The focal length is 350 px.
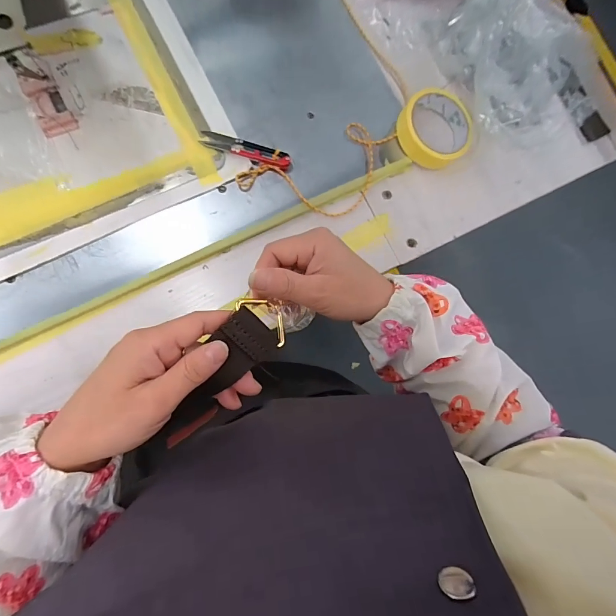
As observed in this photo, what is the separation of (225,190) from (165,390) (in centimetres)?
27.8

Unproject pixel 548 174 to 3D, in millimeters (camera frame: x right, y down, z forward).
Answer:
(319, -177, 465)

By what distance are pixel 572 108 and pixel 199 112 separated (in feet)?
1.444

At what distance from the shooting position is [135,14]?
0.420m

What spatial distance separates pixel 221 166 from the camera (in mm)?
407

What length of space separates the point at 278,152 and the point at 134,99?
0.176 m

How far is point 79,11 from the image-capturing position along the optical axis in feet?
1.377

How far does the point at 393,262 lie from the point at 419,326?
0.634 ft

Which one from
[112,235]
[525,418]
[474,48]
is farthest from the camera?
[474,48]

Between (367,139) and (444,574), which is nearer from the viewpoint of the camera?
(444,574)

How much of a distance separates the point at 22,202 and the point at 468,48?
55.0 centimetres

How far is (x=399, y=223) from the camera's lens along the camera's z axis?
0.444 m

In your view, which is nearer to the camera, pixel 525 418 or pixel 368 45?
pixel 525 418

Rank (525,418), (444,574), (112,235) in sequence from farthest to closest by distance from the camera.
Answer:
(112,235) > (525,418) > (444,574)

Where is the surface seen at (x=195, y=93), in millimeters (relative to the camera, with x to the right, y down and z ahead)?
(-133, -253, 413)

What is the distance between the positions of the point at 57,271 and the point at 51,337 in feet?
0.229

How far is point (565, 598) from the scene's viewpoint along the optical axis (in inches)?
5.03

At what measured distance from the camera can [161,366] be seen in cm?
21.0

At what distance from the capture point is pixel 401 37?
47.2 cm

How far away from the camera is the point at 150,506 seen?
7.01 inches

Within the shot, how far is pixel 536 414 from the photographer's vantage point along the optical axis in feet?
0.925

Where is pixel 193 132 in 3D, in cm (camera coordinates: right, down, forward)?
(-13.3, -20.3, 40.7)
